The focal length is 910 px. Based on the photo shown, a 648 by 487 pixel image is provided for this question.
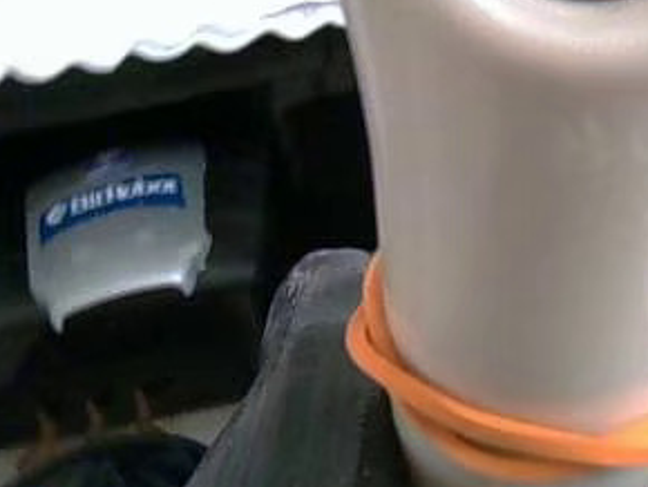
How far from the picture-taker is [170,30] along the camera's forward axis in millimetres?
819

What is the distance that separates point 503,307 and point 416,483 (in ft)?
0.050

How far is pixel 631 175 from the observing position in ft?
0.206

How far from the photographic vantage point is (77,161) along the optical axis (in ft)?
3.165

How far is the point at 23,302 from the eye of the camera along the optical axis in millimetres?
888

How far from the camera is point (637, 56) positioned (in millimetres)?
59

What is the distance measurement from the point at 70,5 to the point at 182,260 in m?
0.240

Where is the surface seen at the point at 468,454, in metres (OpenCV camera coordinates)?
(0.010, 0.014, 0.060)

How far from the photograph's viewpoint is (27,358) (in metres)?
0.910

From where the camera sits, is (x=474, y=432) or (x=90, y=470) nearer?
(x=474, y=432)

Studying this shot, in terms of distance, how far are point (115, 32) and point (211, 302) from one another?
0.256 metres

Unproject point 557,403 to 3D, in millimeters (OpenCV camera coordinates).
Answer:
(15, 10, 57)

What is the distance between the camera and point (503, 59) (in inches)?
2.35

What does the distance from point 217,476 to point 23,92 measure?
839mm

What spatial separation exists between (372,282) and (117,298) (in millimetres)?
790

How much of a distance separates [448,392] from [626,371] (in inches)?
0.46

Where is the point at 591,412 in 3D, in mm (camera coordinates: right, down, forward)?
(17, 11, 57)

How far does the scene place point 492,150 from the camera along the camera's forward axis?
0.063 meters

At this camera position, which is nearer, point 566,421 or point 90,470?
point 566,421

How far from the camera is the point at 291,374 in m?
0.069
